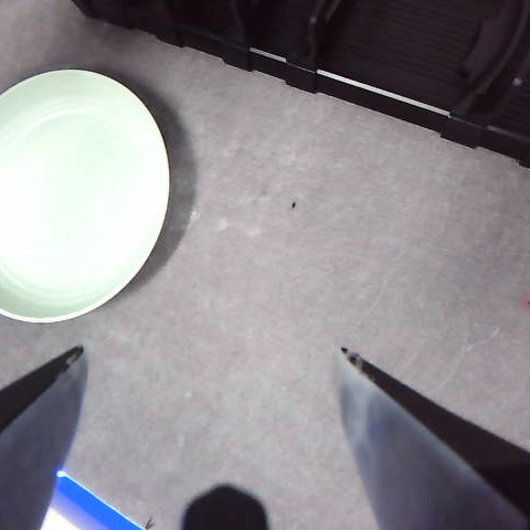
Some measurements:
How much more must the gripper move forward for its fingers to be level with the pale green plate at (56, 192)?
29.2cm
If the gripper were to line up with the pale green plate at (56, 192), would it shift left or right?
left
